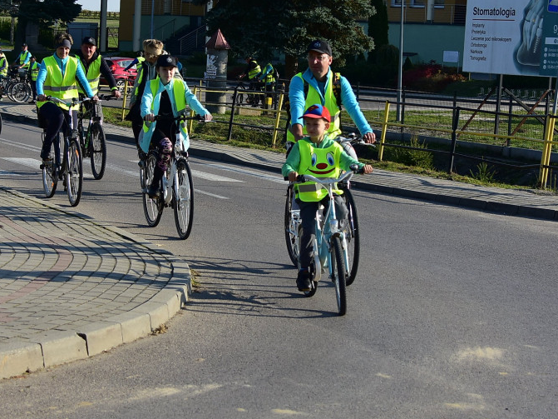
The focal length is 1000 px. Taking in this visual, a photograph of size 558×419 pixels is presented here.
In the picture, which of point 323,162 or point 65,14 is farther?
point 65,14

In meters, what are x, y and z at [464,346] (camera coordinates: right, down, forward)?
(1.26, 0.93, 6.77)

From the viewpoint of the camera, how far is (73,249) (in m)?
8.97

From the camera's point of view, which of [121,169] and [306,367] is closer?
[306,367]

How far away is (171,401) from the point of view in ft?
17.9

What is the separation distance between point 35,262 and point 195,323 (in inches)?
73.8

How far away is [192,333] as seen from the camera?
687 cm

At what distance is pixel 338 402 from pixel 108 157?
13626mm

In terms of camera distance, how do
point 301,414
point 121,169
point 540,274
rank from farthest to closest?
point 121,169 > point 540,274 > point 301,414

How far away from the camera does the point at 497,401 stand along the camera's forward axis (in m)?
5.62

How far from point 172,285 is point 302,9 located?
29664 millimetres

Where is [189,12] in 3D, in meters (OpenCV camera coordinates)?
(-6.60, -14.49, 73.21)

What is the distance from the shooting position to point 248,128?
2446 cm

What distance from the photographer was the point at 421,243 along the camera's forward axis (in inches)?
429

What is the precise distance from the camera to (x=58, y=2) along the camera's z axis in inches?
2799

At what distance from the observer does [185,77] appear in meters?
49.8

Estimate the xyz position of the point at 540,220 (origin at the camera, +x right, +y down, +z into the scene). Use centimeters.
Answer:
(361, 15, 1381)

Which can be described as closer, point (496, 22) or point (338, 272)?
point (338, 272)

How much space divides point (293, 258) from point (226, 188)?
6.36 m

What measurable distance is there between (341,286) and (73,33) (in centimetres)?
7334

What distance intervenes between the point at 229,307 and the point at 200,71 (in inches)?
2061

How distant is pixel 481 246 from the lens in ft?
35.7

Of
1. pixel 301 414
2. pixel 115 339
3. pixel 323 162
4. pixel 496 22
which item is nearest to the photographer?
pixel 301 414
